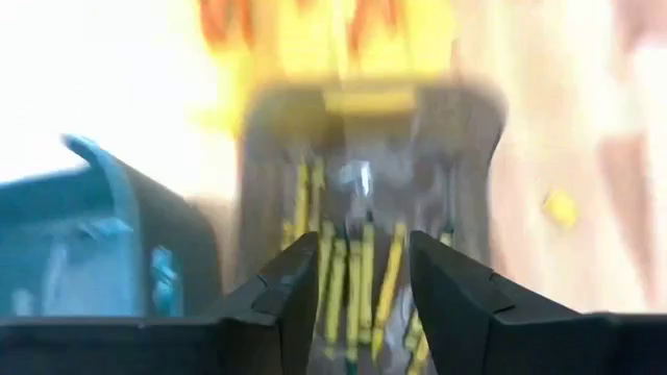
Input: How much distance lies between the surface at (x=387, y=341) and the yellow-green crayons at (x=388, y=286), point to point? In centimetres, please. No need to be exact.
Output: 4 centimetres
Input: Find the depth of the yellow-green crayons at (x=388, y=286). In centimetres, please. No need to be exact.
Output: 23 centimetres
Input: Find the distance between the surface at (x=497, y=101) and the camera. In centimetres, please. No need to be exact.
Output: 25 centimetres
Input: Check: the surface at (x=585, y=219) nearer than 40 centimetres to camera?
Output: Yes
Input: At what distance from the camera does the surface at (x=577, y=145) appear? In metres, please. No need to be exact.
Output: 0.24 metres
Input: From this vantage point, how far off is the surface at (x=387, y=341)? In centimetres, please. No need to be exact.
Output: 23 centimetres
